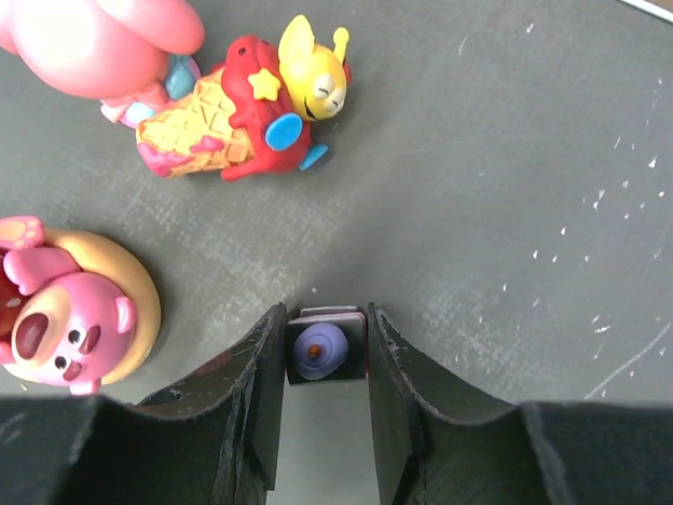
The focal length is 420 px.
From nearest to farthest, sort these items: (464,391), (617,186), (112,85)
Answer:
(464,391), (112,85), (617,186)

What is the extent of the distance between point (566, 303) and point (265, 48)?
0.428 ft

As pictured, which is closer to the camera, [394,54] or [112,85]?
[112,85]

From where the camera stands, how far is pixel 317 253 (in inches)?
6.09

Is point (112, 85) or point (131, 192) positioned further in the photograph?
point (131, 192)

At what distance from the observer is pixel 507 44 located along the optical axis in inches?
5.90

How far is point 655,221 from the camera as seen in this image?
0.15 m

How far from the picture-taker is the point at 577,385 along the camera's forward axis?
0.485 ft

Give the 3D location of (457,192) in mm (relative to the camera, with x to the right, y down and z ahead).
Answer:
(43, -21, 151)

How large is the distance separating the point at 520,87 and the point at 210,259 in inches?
5.04

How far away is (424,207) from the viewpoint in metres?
0.15

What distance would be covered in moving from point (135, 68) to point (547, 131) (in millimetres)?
135

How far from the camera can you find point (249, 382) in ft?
0.27

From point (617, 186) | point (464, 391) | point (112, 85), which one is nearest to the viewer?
point (464, 391)

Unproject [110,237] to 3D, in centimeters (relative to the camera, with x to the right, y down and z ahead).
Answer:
(-8.6, -0.6, 16.0)

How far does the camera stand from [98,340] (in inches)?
5.00

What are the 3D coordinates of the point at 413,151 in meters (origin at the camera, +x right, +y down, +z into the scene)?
(0.028, -0.036, 0.152)

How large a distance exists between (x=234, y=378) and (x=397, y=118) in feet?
0.36

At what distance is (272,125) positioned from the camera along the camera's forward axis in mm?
117

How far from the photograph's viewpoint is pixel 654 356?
146 millimetres

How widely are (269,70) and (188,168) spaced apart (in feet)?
0.15

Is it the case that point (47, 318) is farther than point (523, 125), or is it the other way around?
point (523, 125)

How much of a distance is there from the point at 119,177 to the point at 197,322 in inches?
2.46
